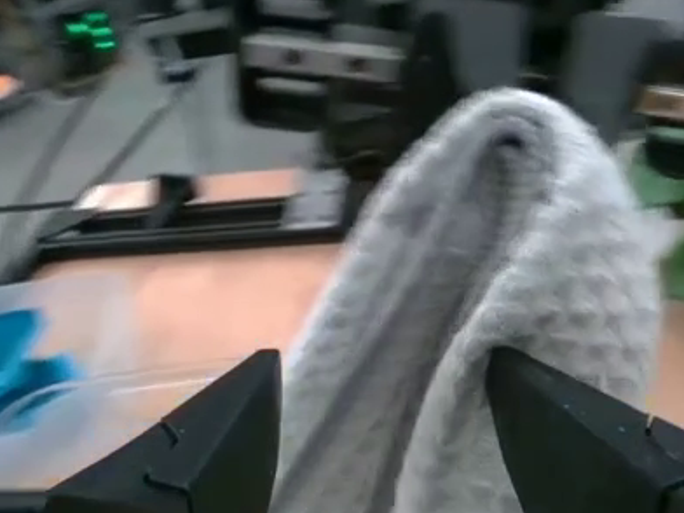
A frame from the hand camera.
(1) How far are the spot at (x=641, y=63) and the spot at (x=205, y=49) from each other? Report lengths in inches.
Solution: 35.8
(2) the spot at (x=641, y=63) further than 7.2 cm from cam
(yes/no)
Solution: Yes
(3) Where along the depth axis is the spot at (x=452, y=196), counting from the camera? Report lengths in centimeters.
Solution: 11.5
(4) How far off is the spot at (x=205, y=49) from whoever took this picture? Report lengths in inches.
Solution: 37.7
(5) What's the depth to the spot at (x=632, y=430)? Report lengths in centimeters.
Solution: 7.1
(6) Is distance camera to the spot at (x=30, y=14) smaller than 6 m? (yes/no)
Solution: Yes
